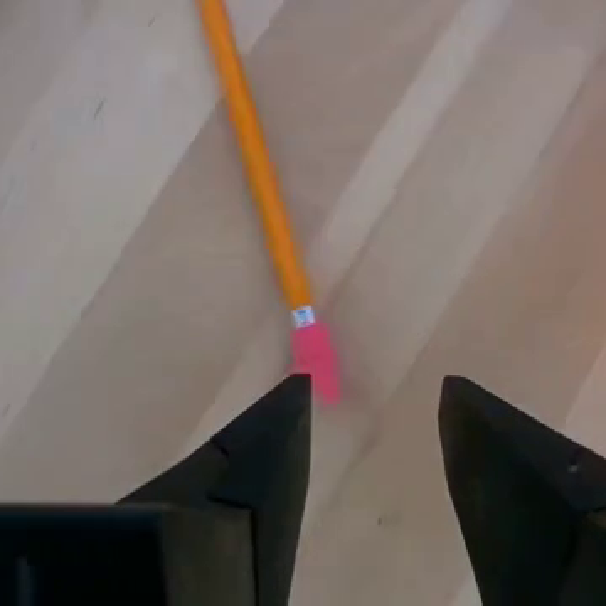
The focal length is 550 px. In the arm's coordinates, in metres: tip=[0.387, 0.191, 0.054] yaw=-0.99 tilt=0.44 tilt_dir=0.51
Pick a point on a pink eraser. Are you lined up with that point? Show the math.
Pink eraser: at (315, 361)
Where the gripper would land: (354, 387)
Gap right in the image ≈ -0.012 m
Gap up in the image ≈ 0.008 m
Image right, in the arm's axes = (cos(yaw), sin(yaw)) = (cos(-0.99), sin(-0.99)) = (0.549, -0.836)
Image up, in the arm's axes = (-sin(yaw), cos(yaw)) = (0.836, 0.549)
Move = gap right × image right + gap up × image up = -0.012 × (0.549, -0.836) + 0.008 × (0.836, 0.549) = (0.000, 0.014) m
Goal = tip + move = (0.387, 0.191) + (0.000, 0.014) = (0.387, 0.205) m
Distance to move = √(0.000² + 0.014²) = 0.014 m
Lined up (within 0.02 m)? 0.014 < 0.02, so yes
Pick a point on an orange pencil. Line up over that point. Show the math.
Orange pencil: at (260, 177)
Where the gripper would land: (354, 387)
Gap right in the image ≈ -0.030 m
Gap up in the image ≈ 0.062 m
Image right, in the arm's axes = (cos(yaw), sin(yaw)) = (cos(-0.99), sin(-0.99)) = (0.549, -0.836)
Image up, in the arm's axes = (-sin(yaw), cos(yaw)) = (0.836, 0.549)
Move = gap right × image right + gap up × image up = -0.030 × (0.549, -0.836) + 0.062 × (0.836, 0.549) = (0.035, 0.059) m
Goal = tip + move = (0.387, 0.191) + (0.035, 0.059) = (0.422, 0.250) m
Distance to move = √(0.035² + 0.059²) = 0.069 m
Lined up already (within 0.02 m)? 0.069 ≥ 0.02, so no
